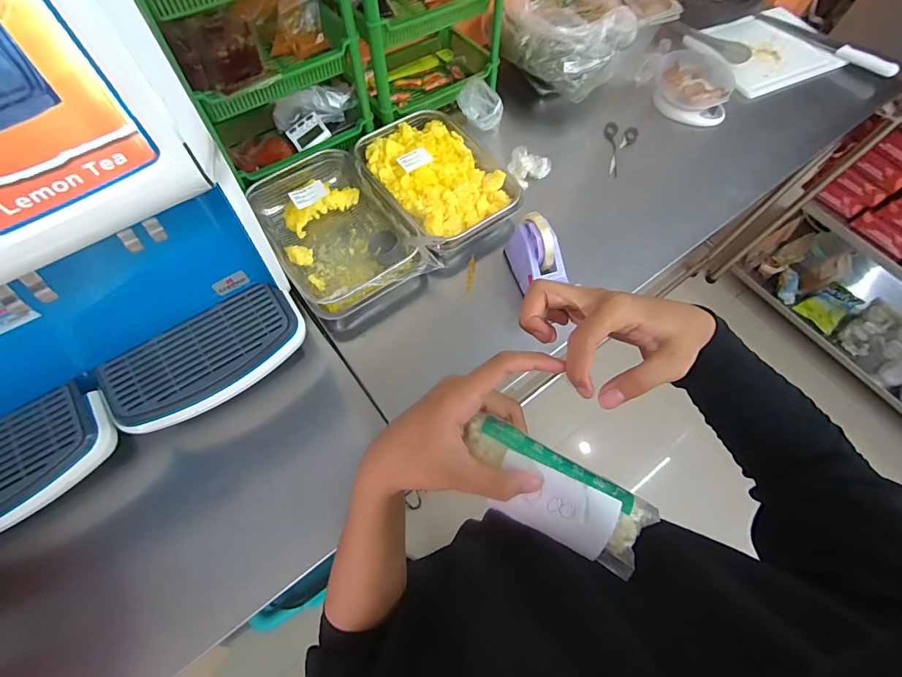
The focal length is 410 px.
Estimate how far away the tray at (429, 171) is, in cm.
75.9
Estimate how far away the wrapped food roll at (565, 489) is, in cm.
27.7
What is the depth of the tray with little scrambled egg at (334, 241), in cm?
70.7
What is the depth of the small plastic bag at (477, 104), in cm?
84.6
